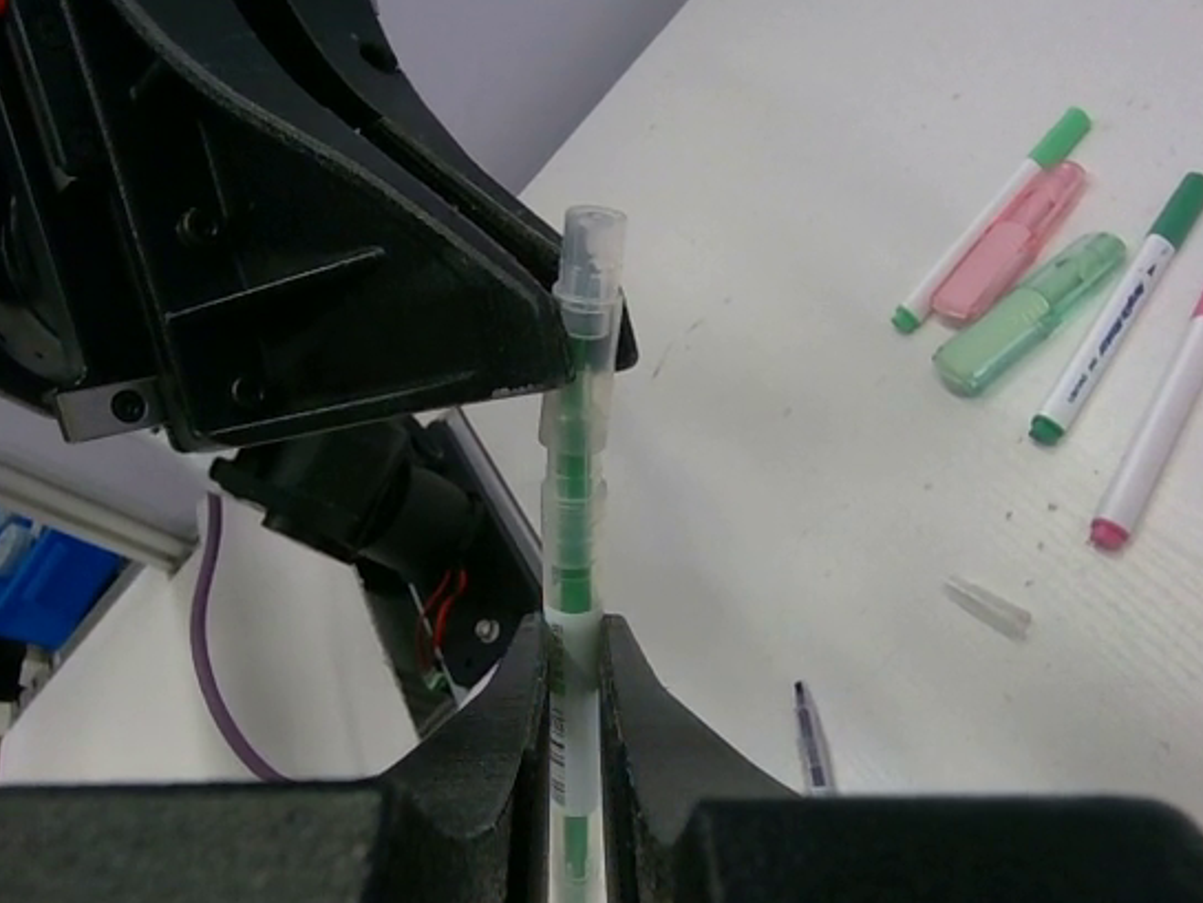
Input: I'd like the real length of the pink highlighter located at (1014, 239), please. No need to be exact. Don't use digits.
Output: eighty-six millimetres
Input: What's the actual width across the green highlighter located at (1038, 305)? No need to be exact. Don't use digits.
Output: twenty-four millimetres
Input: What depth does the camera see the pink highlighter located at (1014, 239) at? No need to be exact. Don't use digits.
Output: three hundred seventy-seven millimetres
